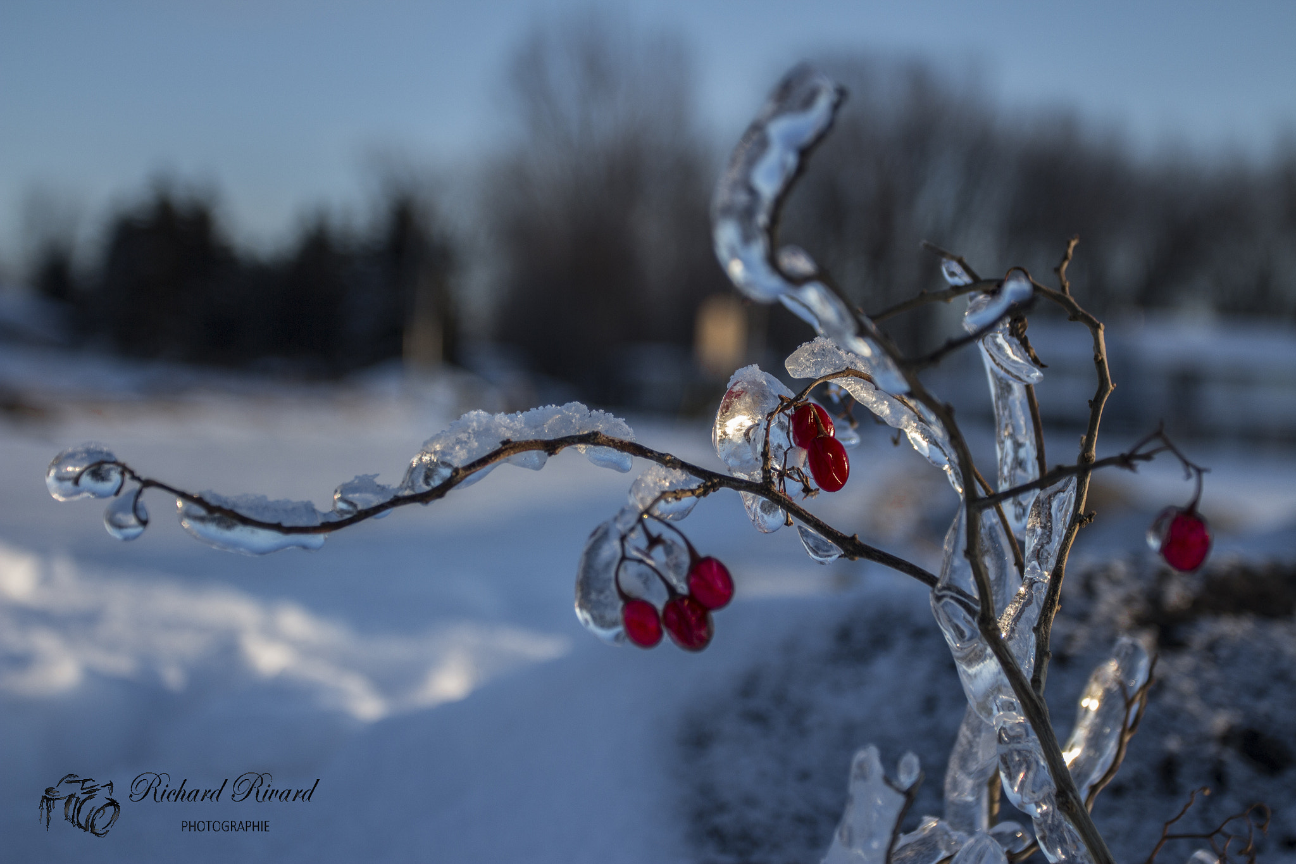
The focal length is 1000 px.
how far between the cluster of red berries @ (682,609) and the ice-covered branch @ (312,523)
Answer: Around 7.2cm.
How long would the ice-covered branch @ (312,523) be if I held it up to a ruler?
Answer: Around 16.0cm.
Find the bigger object: the thin twig @ (560,444) or the cluster of red berries @ (682,609).
Answer: The thin twig.
Tell me the distance between the camera and the thin twig @ (560,444).
Answer: Around 18.9cm.
